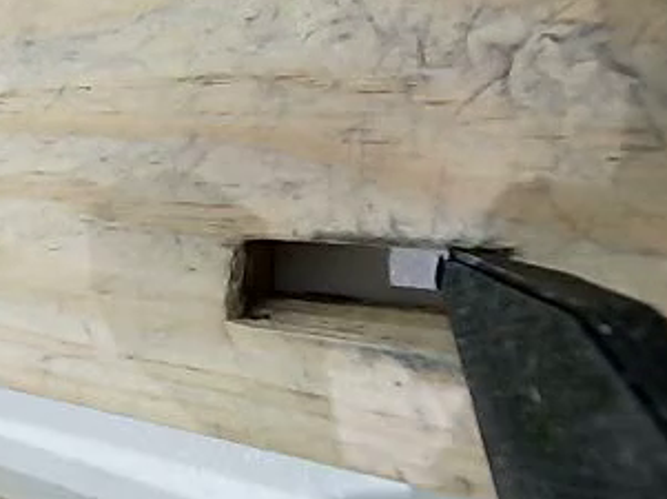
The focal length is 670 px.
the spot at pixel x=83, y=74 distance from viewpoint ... 0.117 m.
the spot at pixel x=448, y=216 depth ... 0.100 m.
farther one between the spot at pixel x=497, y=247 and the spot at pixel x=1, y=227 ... The spot at pixel x=1, y=227.
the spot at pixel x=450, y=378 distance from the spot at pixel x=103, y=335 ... 0.058 m.
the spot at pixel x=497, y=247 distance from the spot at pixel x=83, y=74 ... 0.078 m.
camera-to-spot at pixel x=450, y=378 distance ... 0.100 m.
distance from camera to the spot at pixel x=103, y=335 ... 0.114 m.
